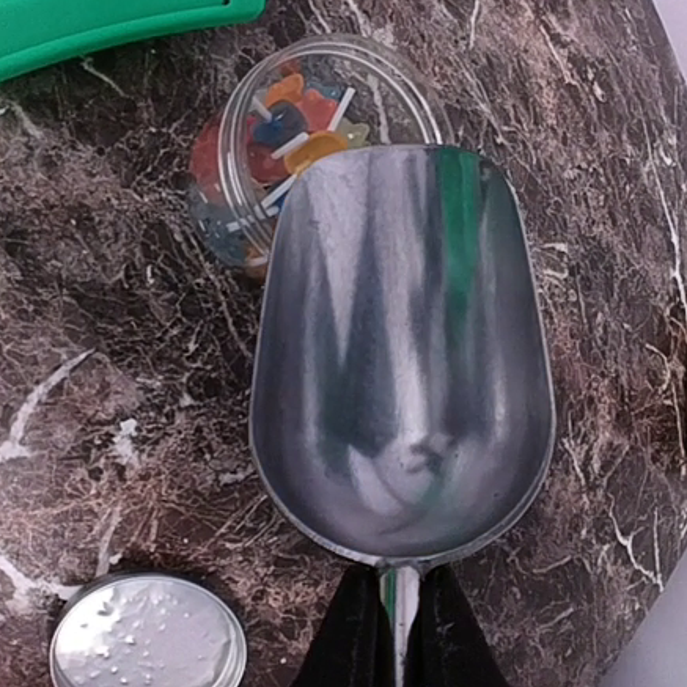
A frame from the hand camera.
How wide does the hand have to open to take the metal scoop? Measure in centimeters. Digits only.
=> 5.7
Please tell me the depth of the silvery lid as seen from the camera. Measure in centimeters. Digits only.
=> 17.9
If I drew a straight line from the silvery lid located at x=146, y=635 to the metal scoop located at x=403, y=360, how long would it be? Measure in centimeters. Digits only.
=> 18.2
